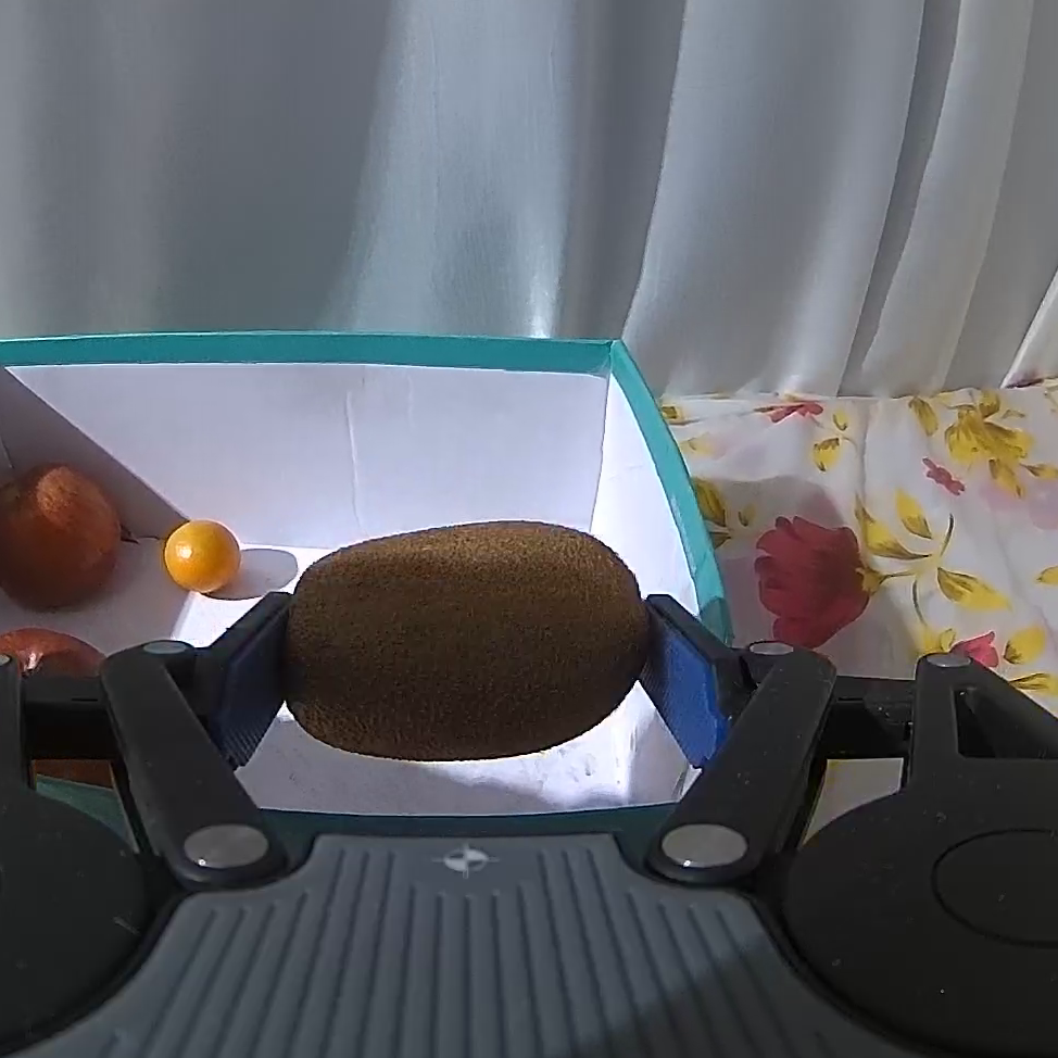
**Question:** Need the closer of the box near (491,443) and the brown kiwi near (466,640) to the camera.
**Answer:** The brown kiwi.

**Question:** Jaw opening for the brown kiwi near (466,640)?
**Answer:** 38 mm.

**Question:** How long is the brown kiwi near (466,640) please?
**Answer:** 56 mm.

